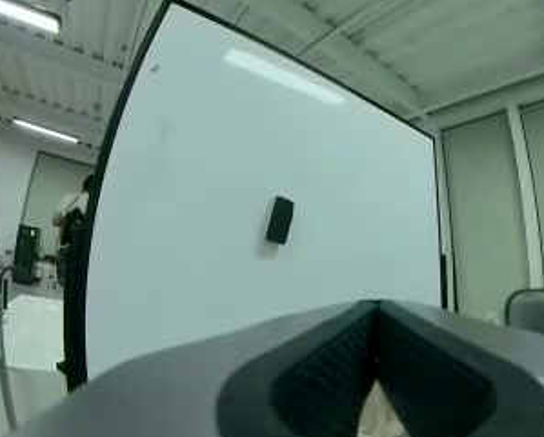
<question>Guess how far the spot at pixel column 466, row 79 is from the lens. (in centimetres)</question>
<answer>Along the camera's viewing axis, the spot at pixel column 466, row 79 is 167.9cm out.</answer>
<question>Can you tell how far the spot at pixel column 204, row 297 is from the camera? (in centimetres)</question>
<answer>Measured from the camera, the spot at pixel column 204, row 297 is 53.0cm away.</answer>
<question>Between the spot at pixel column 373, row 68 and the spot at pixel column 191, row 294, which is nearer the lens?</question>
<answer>Of the spot at pixel column 373, row 68 and the spot at pixel column 191, row 294, the one nearer the lens is the spot at pixel column 191, row 294.</answer>
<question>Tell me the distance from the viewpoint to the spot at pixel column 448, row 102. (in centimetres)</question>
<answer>The depth of the spot at pixel column 448, row 102 is 185.6cm.</answer>
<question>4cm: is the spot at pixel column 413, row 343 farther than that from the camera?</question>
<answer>Yes</answer>
